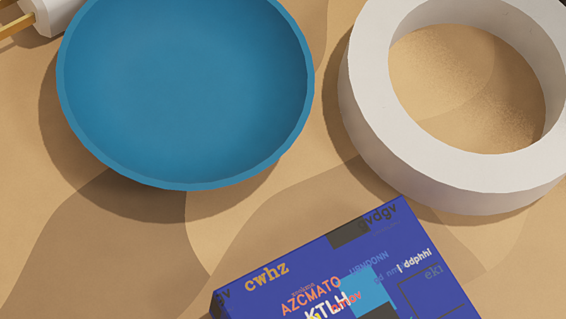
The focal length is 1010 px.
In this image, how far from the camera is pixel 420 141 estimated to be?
1.302ft

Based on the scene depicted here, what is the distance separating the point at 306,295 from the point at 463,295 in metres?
0.06

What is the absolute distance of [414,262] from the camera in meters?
0.37

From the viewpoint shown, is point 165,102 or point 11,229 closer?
point 11,229

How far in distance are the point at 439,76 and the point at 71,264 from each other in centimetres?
17.6

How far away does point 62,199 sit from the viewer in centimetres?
39.3

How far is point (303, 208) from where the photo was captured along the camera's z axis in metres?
0.41

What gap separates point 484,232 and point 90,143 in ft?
0.53

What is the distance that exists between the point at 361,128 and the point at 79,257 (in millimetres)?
122

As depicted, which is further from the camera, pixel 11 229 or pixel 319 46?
pixel 319 46

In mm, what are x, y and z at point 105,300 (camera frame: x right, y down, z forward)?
(-67, 53, 378)

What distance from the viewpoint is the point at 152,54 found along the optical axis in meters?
0.42

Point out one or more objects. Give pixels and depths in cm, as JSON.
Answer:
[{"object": "bowl", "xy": [186, 88], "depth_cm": 41.6}]

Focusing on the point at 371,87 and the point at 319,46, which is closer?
the point at 371,87

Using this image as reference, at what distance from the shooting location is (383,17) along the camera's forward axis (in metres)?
0.42

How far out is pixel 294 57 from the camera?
0.41 metres

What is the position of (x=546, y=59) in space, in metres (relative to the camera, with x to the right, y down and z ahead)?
(0.114, -0.043, 0.434)

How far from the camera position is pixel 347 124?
418mm
